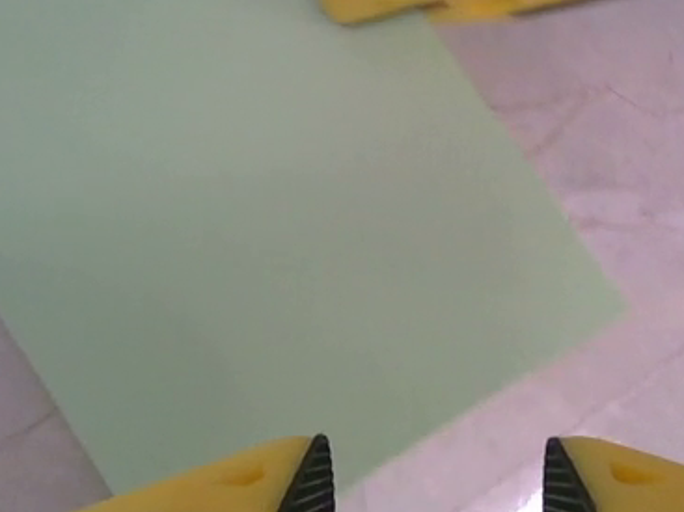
If I'm looking through this camera, how far away is the sheet @ x=181, y=142 in centimetres?

16.3 cm.

How far from the camera would you say pixel x=487, y=220 is in centimetres?

17.5 cm.

What's the depth of pixel x=660, y=391 in this frame in centimetres?

18.0 cm.

Give the 3D distance separating pixel x=259, y=92 and pixel x=660, y=391. I need it in centimetres.

12.3 cm.

39 cm — is pixel x=150, y=317 closer than that to the camera? Answer yes or no.

Yes.

From the camera, how far is pixel x=356, y=250 in centimetres?

16.7 cm.

